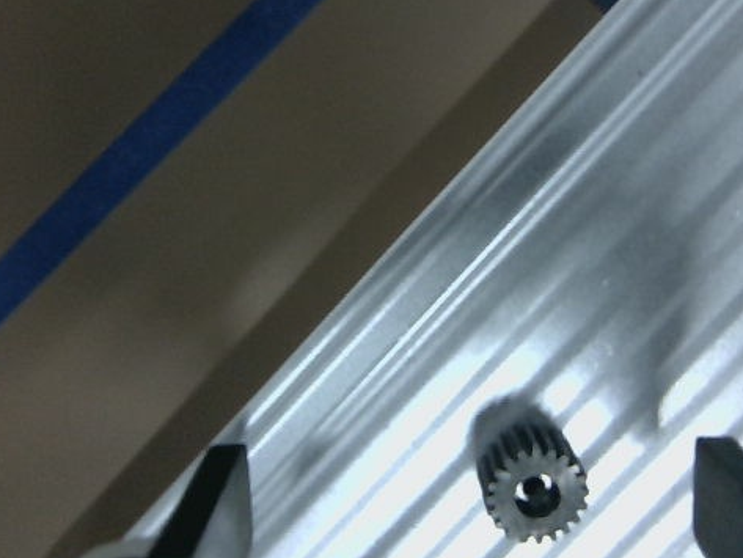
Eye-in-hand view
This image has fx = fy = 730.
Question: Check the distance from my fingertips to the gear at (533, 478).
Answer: 17 mm

